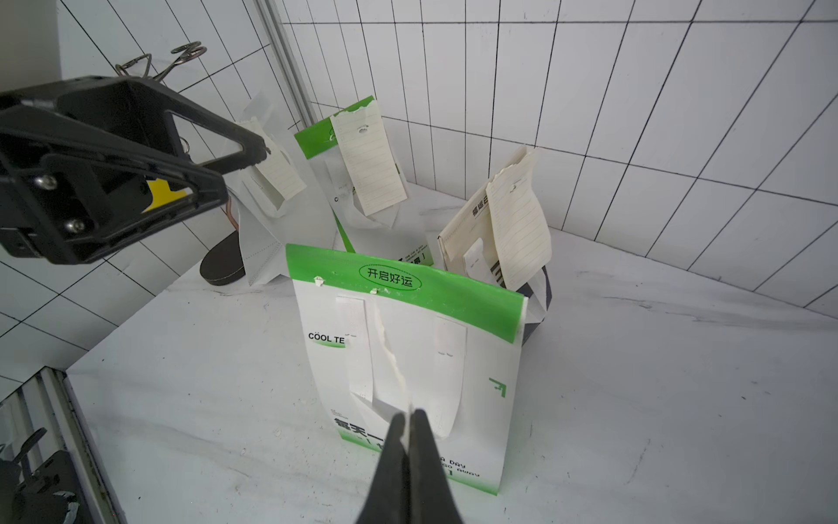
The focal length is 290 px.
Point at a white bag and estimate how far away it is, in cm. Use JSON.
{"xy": [414, 333], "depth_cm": 23.6}
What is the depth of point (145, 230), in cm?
15.6
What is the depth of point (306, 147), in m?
0.38
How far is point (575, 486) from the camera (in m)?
0.33
